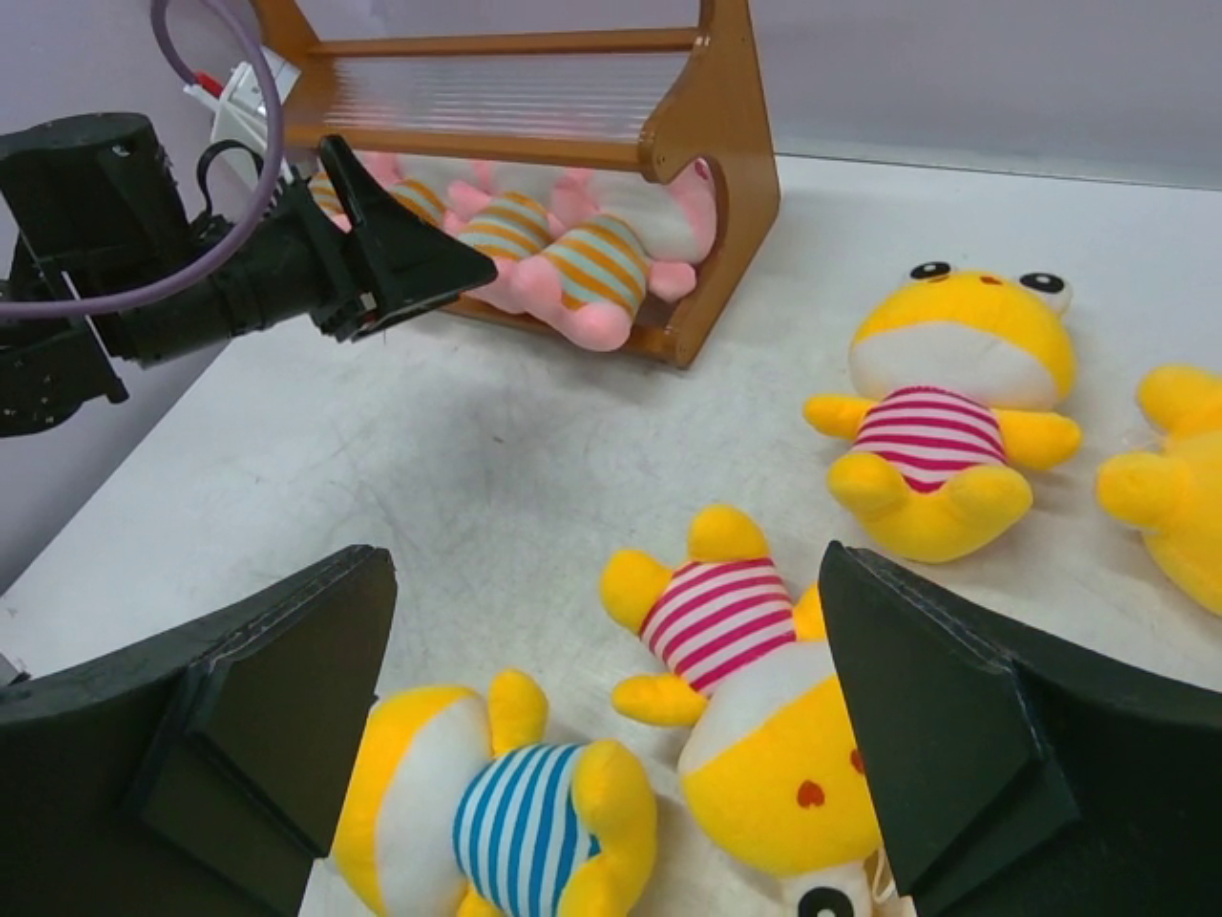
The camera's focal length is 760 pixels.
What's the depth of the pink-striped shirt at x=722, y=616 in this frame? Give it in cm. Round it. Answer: about 38 centimetres
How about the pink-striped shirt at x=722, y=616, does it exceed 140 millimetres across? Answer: no
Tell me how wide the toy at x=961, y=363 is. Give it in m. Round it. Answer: about 0.13 metres
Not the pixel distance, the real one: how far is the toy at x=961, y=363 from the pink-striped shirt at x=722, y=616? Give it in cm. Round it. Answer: about 19 centimetres
